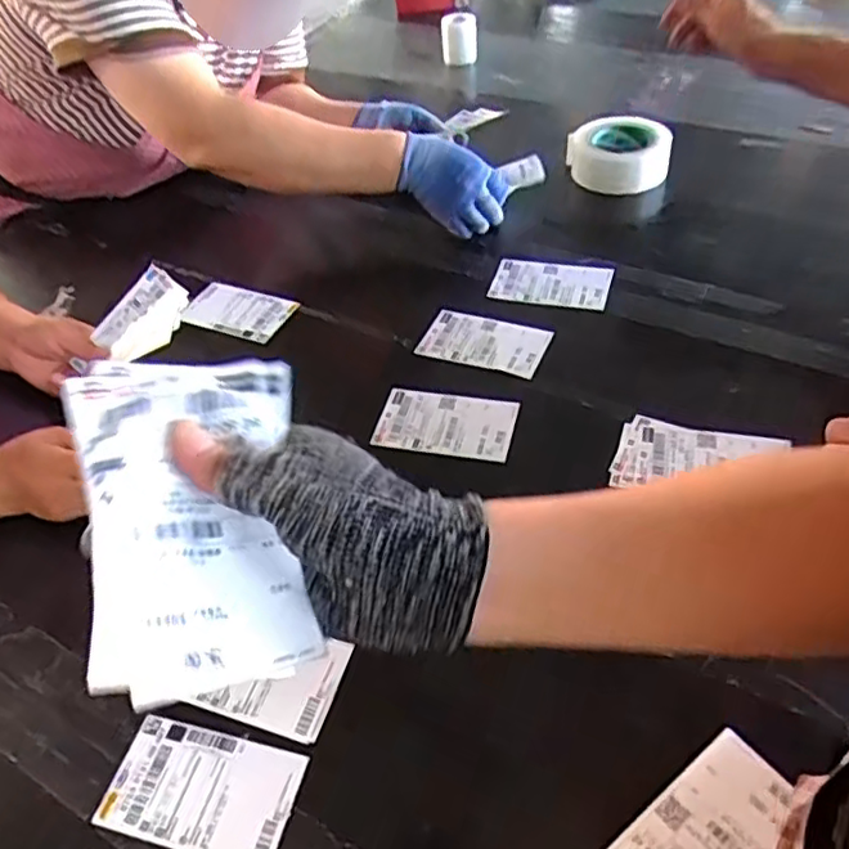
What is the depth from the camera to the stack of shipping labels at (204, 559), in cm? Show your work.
Edge pixels: (193, 365), (193, 696)
Actual size across the line of sight ≈ 12.8 cm
Size in the image = 696 - 365 = 331 px
Focal length ≈ 750 px
Distance from the camera = focal length · actual size / size in the image = 750 · 12.8 / 331 = 29.0 cm
